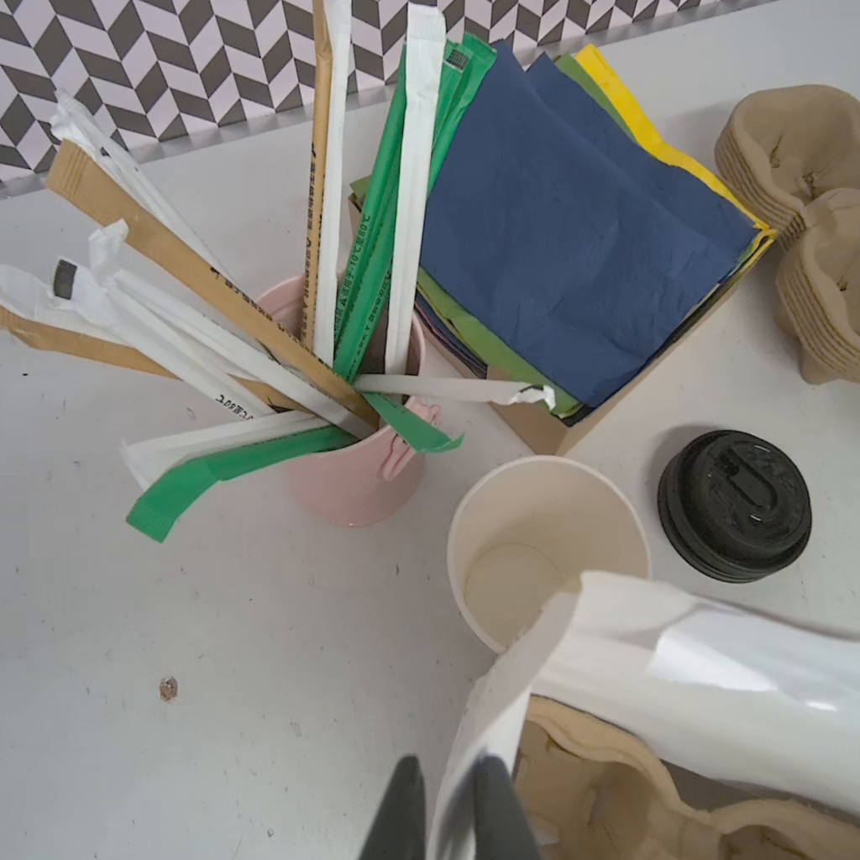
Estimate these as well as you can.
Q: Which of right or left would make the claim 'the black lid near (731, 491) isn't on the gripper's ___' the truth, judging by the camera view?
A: left
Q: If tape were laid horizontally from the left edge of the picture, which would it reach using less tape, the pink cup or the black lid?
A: the pink cup
